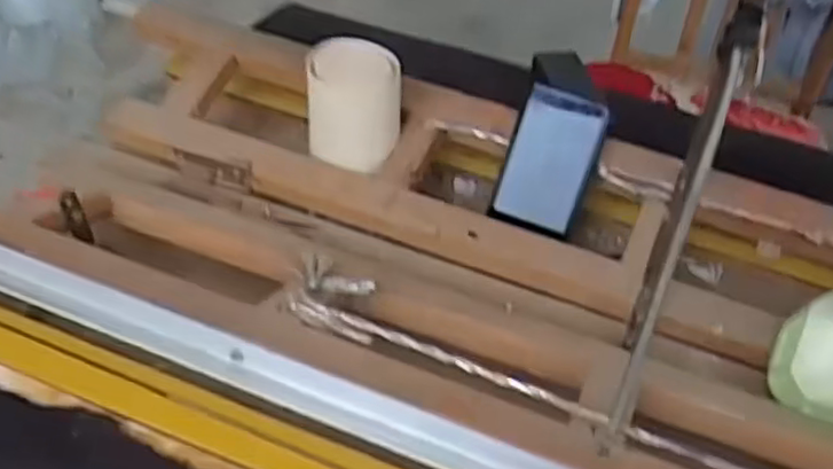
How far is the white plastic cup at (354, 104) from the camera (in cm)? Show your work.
Edges: (353, 36), (353, 171)
True size ≈ 11.1 cm
Size in pixels = 171 − 36 = 135 px
Focal length ≈ 770 px
Distance = focal length × true size ÷ size in pixels = 770 × 11.1 ÷ 135 = 63.3 cm
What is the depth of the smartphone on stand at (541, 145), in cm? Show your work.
Edges: (578, 55), (527, 228)
True size ≈ 15.0 cm
Size in pixels = √((578 − 527)² + (228 − 55)²) = 180 px
Distance = focal length × true size ÷ size in pixels = 770 × 15.0 ÷ 180 = 64.2 cm
